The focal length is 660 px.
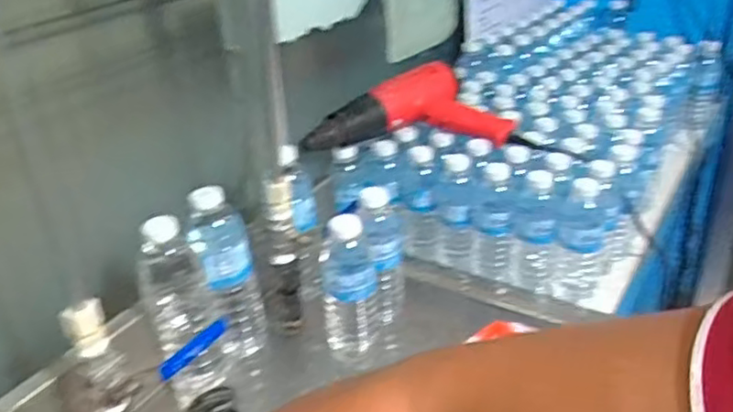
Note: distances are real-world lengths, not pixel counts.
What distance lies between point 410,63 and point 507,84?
17.0cm

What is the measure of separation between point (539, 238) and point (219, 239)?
404mm

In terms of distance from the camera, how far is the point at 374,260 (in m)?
0.747

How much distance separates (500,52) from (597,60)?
0.596ft

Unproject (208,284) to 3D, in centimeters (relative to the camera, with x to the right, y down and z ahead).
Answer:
(-16.7, 8.3, 69.5)

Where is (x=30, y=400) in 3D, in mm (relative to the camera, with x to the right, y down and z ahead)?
(-303, 176, 594)

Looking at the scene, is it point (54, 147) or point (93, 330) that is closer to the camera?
point (93, 330)

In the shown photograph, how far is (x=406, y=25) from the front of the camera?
3.834 feet

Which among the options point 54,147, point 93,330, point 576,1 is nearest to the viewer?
point 93,330

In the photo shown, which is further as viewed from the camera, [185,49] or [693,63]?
[693,63]

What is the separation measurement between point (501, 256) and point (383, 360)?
0.229 m

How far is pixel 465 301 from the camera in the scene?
837 millimetres

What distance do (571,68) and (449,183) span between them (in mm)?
433

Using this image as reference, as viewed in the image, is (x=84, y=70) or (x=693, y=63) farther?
(x=693, y=63)

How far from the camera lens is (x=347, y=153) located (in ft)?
3.080

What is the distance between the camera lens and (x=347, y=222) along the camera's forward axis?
2.239ft

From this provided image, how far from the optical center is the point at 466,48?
1.230 metres

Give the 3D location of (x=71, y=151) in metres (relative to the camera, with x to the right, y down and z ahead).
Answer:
(-0.402, -0.074, 0.894)

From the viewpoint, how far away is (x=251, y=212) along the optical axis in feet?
2.899

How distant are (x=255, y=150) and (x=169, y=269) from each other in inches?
8.87

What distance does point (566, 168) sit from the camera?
864 millimetres

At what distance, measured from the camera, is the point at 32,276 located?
0.840 m

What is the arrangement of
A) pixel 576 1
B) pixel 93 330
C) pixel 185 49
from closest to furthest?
pixel 93 330 → pixel 185 49 → pixel 576 1
